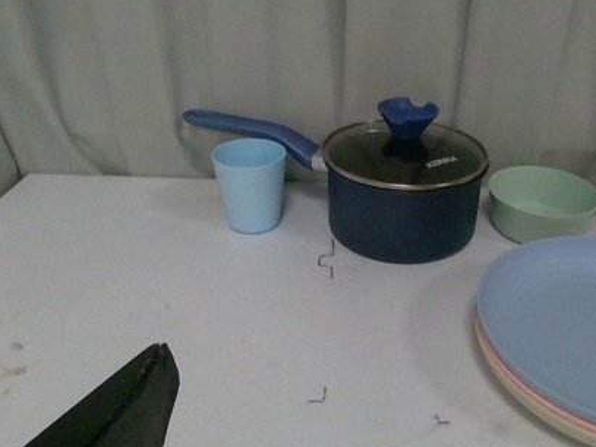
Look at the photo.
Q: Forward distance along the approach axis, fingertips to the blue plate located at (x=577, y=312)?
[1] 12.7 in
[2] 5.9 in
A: [1]
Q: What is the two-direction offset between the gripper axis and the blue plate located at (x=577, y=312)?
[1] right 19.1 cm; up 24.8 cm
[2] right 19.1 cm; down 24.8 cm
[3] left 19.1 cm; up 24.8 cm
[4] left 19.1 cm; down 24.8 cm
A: [2]
